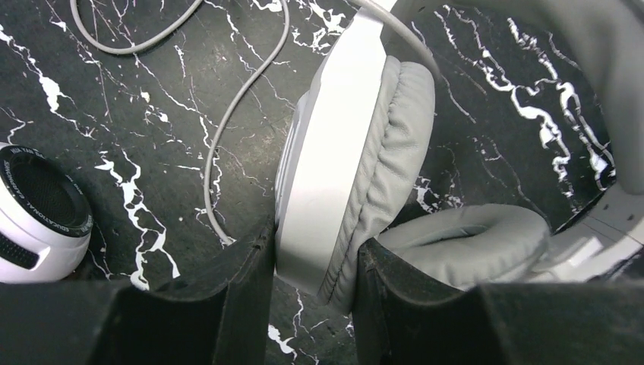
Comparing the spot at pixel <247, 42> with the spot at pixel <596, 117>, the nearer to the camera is the spot at pixel <247, 42>.
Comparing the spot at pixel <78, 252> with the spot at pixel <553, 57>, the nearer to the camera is the spot at pixel <78, 252>.
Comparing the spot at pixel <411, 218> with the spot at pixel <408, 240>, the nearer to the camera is the spot at pixel <408, 240>.
